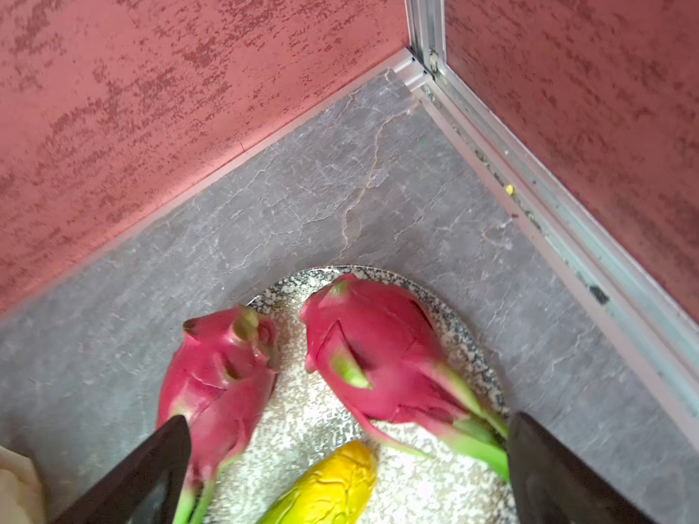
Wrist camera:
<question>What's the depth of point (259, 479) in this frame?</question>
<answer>About 28.5cm.</answer>
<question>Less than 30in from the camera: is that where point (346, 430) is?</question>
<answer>Yes.</answer>
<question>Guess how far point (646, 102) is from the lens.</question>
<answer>About 21.6cm.</answer>
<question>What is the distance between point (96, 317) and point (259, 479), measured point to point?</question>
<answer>About 29.3cm.</answer>
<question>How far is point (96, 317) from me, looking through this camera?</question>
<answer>About 40.9cm.</answer>
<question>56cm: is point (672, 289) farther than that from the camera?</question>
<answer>No.</answer>
